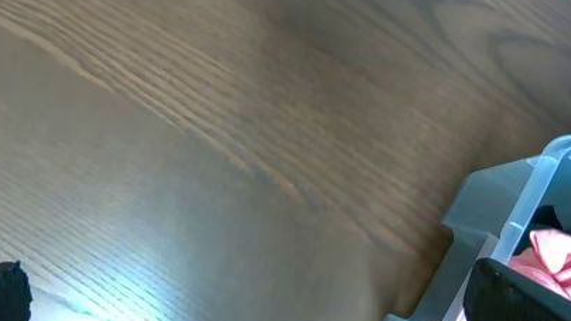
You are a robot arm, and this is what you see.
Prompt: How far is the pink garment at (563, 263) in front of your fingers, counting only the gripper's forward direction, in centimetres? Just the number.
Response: 18.1

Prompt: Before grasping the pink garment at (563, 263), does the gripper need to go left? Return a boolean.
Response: false

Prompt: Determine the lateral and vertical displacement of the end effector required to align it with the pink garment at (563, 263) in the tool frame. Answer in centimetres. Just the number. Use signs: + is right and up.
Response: [23.9, -16.6]

